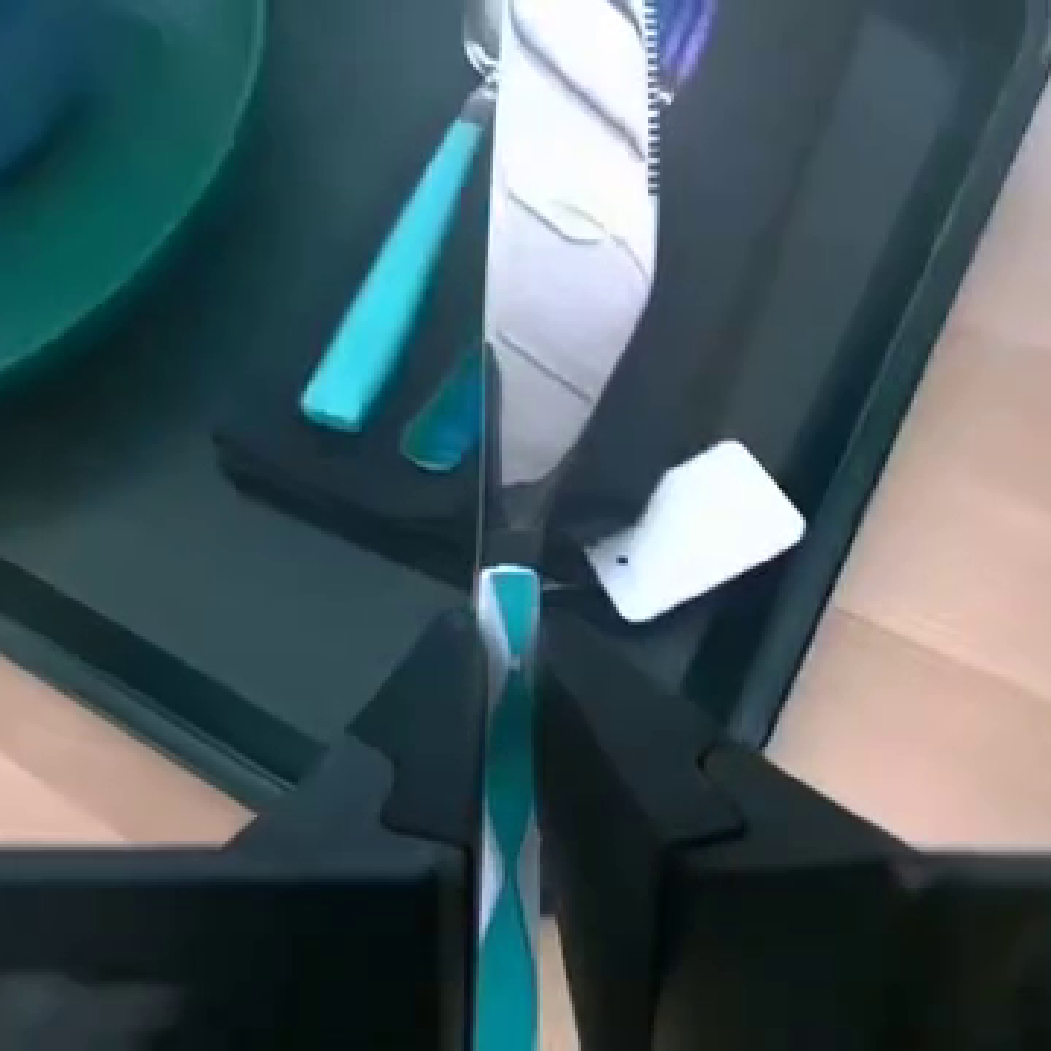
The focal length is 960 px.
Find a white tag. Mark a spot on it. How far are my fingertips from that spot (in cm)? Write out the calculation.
Where the fingertips would meet: pixel (507, 687), depth ≈ 10.9 cm
White tag: pixel (693, 532), depth ≈ 22.2 cm
Ahead = object depth - fingertip depth = 22.2 - 10.9 = 11.3 cm
Right of the fingertips ≈ 5.4 cm
Down from the fingertips ≈ -1.7 cm
Distance = sqrt(ahead^2 + right^2 + down^2) = sqrt(11.3^2 + 5.4^2 + (-1.7)^2) = 12.6 cm
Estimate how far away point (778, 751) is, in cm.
21.6
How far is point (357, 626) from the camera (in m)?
0.240
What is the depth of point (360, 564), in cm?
24.8
